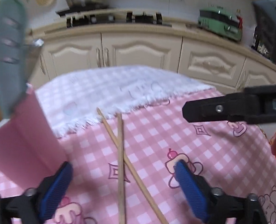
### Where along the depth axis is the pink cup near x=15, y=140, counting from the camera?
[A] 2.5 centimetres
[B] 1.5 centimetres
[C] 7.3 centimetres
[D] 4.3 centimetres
[C] 7.3 centimetres

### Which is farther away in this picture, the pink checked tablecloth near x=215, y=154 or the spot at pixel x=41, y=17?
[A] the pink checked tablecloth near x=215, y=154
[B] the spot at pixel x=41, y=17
[B] the spot at pixel x=41, y=17

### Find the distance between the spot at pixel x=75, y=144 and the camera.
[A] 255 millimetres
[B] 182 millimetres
[B] 182 millimetres

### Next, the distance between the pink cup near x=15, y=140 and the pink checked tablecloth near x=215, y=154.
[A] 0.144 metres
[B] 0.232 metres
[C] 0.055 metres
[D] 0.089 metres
[B] 0.232 metres

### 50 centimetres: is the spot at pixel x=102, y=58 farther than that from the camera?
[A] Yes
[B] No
[A] Yes

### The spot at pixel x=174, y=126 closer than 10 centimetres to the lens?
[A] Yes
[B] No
[B] No

